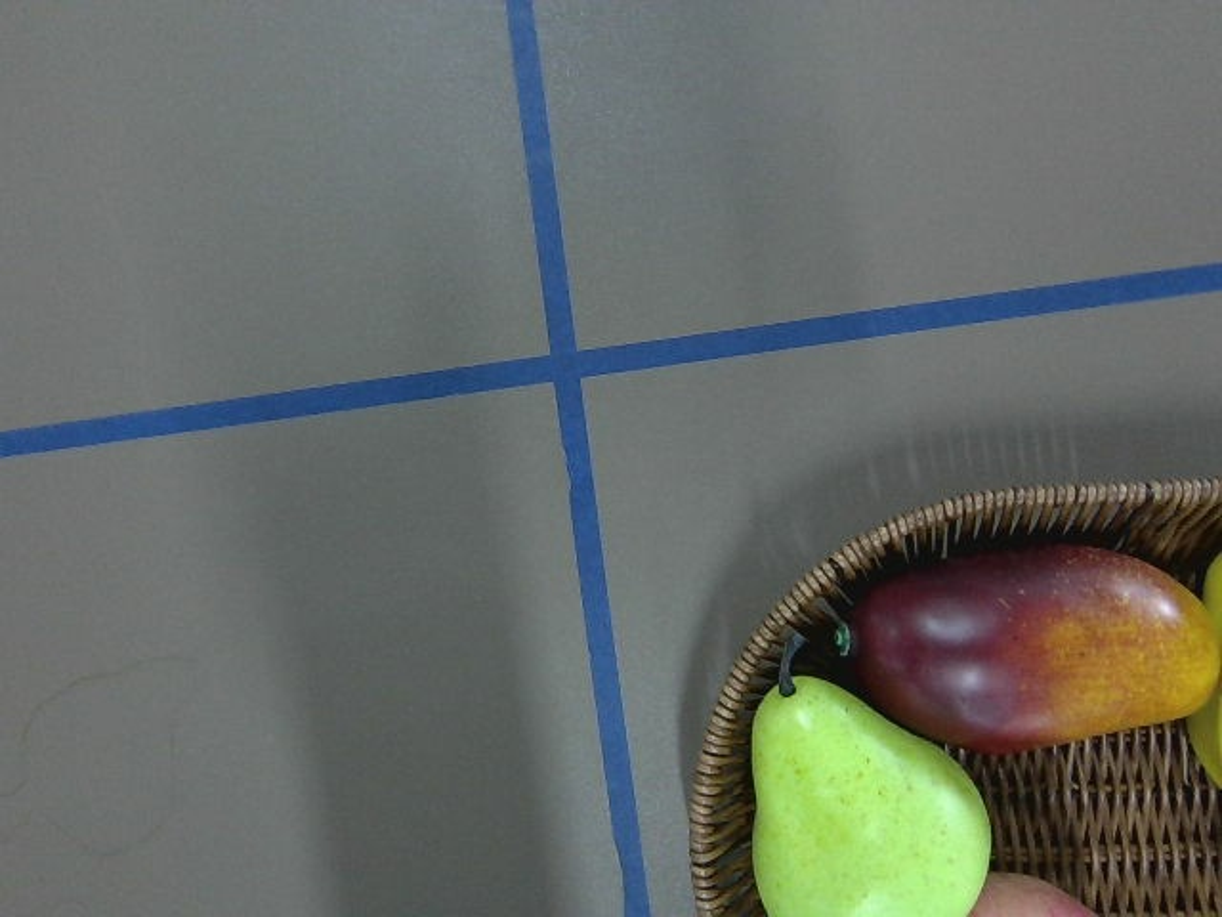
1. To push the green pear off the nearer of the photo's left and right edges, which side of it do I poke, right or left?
left
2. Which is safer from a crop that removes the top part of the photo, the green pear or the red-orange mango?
the green pear
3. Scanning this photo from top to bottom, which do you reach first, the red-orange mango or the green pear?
the red-orange mango
